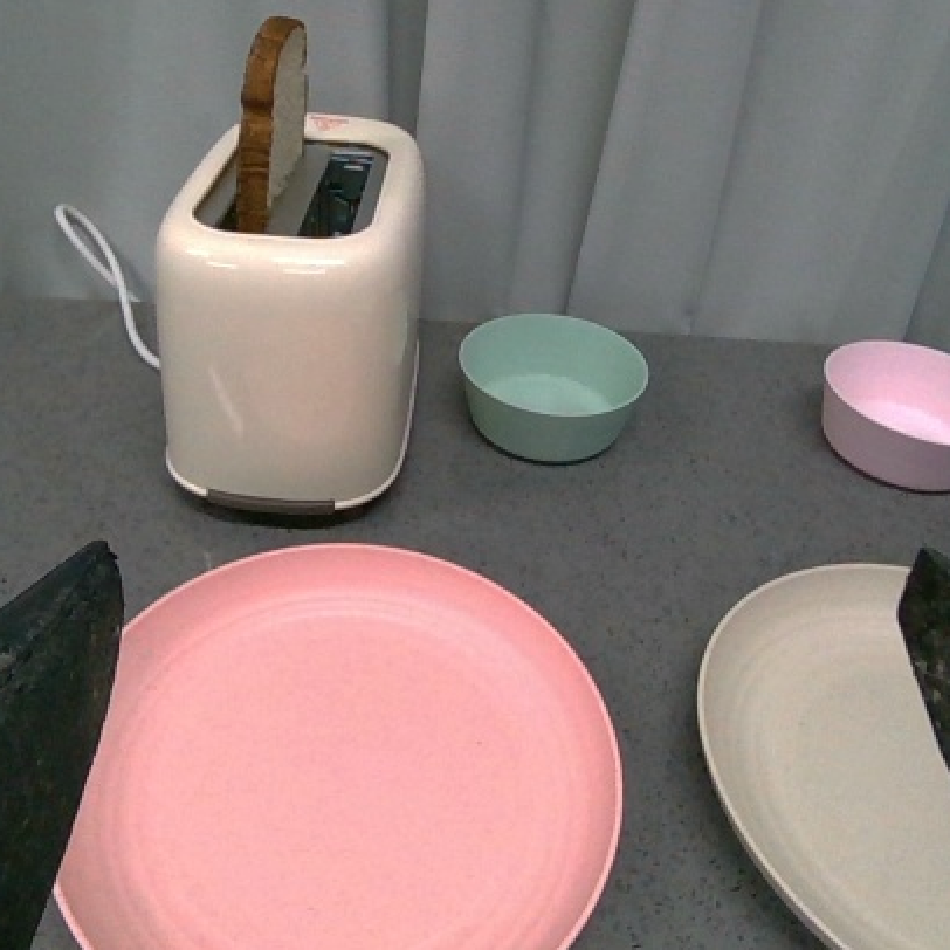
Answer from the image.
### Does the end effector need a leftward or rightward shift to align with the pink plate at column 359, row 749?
left

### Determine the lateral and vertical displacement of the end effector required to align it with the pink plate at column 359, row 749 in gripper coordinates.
0.035 m left / 0.258 m down

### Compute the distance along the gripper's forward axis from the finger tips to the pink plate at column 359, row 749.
approximately 0.192 m

